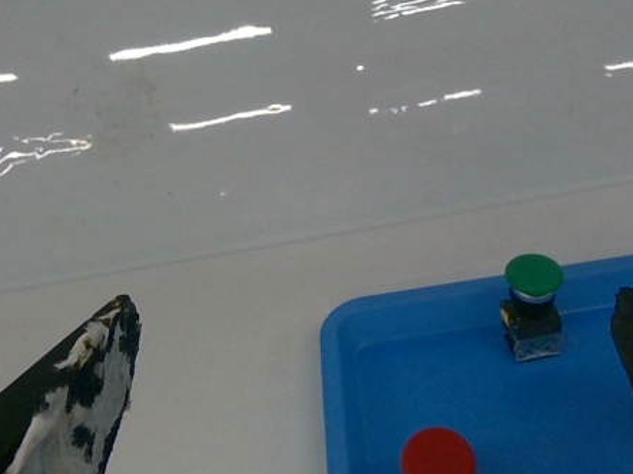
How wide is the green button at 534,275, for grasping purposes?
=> 37 millimeters
